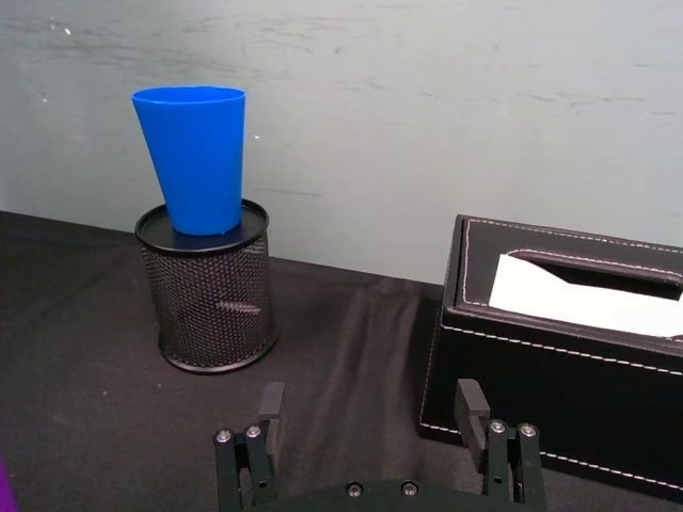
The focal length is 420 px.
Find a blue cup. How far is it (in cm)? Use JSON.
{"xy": [193, 125], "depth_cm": 21.9}
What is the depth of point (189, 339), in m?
0.27
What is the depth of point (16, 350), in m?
0.30
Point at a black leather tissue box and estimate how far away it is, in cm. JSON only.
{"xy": [587, 368], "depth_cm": 20.0}
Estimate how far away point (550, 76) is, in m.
0.56
